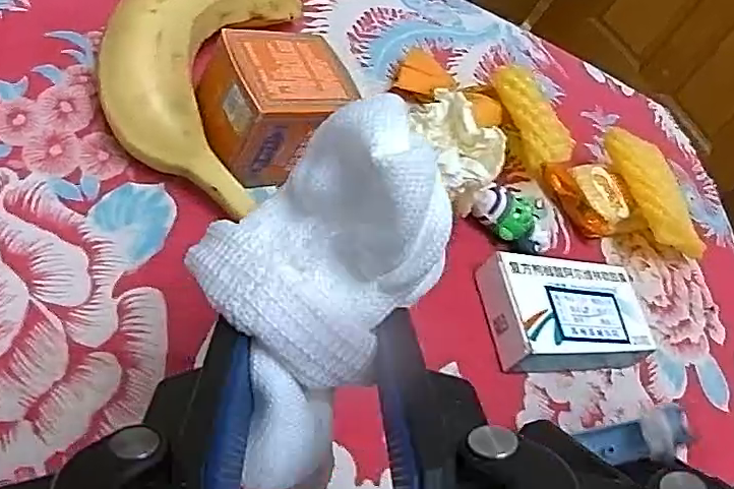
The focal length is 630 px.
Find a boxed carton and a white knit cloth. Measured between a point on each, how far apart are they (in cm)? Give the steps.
Boxed carton: pixel (268, 90), depth ≈ 21.9 cm
White knit cloth: pixel (354, 232), depth ≈ 11.0 cm
Difference across the image ≈ 4.5 cm
Depth difference = 21.9 − 11.0 = 10.9 cm
Distance = √(difference across the image² + depth difference²) = √(4.5² + 10.9²) = 11.8 cm
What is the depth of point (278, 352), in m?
0.11
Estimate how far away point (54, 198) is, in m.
0.20
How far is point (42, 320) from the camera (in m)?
0.17
